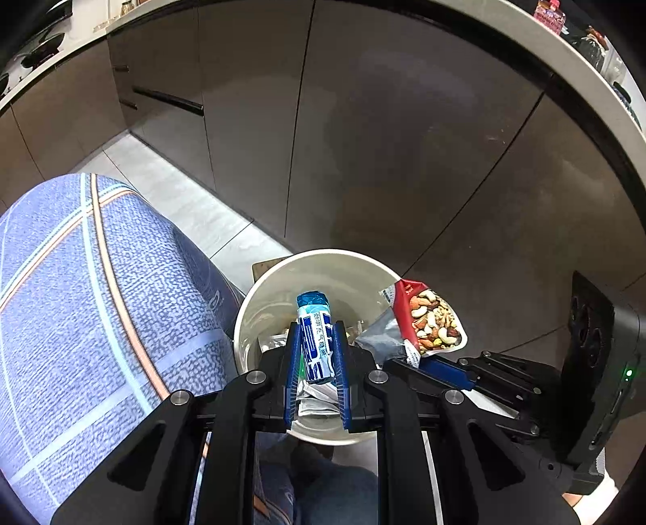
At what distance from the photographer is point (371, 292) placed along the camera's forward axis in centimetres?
30.0

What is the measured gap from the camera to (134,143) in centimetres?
99.3

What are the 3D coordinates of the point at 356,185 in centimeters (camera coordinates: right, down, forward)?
(7.3, -15.8, 43.5)

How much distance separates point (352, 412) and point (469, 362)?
4.83 inches

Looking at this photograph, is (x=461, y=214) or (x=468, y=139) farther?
(x=461, y=214)

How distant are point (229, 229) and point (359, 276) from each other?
2.140ft

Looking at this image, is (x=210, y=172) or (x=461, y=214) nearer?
(x=461, y=214)

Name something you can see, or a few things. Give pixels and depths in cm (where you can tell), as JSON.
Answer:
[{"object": "blue plaid cloth", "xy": [81, 303]}, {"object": "open white trash bin", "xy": [258, 299], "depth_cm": 23.9}, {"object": "blue-and-white wrapper", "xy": [316, 335], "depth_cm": 11.2}]

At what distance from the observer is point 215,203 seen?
2.815 ft

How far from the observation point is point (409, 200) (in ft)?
1.26

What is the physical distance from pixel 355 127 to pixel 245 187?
0.43 meters

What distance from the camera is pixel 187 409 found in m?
0.06

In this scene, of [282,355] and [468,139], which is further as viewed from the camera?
[468,139]

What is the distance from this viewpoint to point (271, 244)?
80.8 cm

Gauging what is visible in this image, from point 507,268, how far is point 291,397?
1.377 ft

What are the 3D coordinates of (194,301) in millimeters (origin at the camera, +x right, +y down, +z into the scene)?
(-67, 17, 123)

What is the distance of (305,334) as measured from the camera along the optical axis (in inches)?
4.45

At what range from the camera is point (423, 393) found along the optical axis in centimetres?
7.2
